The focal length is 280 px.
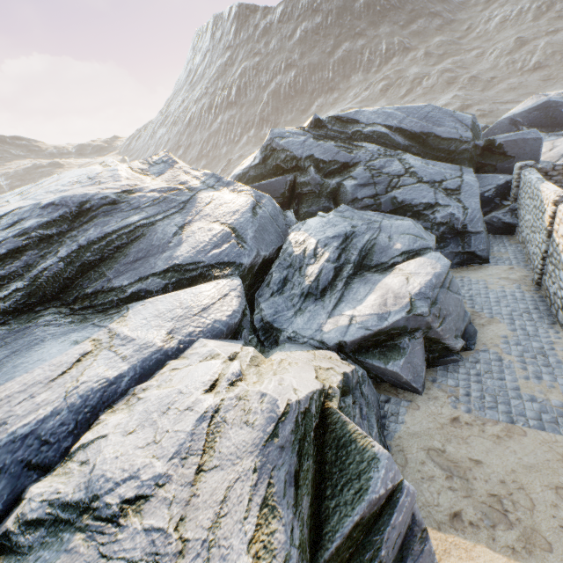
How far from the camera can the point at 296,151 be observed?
1527 centimetres

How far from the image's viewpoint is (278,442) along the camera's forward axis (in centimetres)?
325

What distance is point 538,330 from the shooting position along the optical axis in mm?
8258

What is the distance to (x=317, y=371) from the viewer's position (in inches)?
214

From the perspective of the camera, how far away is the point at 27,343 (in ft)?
23.0

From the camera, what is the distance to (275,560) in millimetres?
2525

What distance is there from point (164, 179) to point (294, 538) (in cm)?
1320

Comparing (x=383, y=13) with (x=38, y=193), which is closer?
(x=38, y=193)

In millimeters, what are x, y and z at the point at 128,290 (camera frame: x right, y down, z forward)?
(-4545, 275, 8383)

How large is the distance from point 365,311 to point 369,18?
95162 mm

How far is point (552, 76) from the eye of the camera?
4122cm

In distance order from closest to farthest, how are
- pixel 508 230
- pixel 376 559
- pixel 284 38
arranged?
pixel 376 559
pixel 508 230
pixel 284 38

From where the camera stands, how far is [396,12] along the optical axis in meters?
70.5

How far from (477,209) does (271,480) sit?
13.2m

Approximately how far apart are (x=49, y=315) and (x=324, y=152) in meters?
13.7

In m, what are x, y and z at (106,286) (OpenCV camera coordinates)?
(-5.28, 0.15, 8.52)

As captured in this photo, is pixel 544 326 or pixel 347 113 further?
pixel 347 113

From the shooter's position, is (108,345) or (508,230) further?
(508,230)

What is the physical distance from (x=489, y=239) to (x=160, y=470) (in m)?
16.6

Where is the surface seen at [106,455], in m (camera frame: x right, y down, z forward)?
(-2.39, 2.37, 3.84)

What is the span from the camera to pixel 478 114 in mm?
36344

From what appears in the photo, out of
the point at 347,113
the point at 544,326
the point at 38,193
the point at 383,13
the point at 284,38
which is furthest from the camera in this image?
the point at 284,38

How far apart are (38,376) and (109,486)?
3804 millimetres
